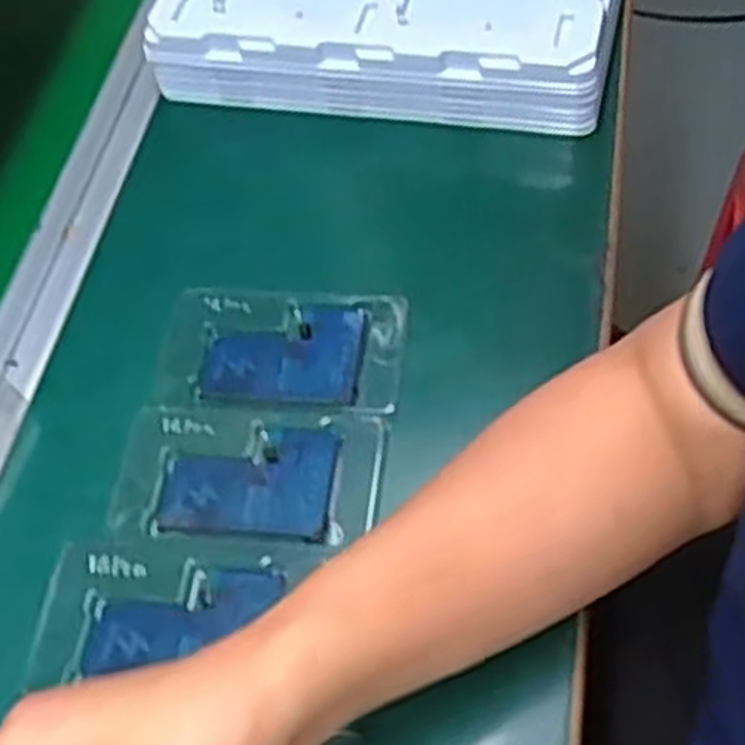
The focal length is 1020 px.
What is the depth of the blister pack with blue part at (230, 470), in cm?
49.6
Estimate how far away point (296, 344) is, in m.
0.532
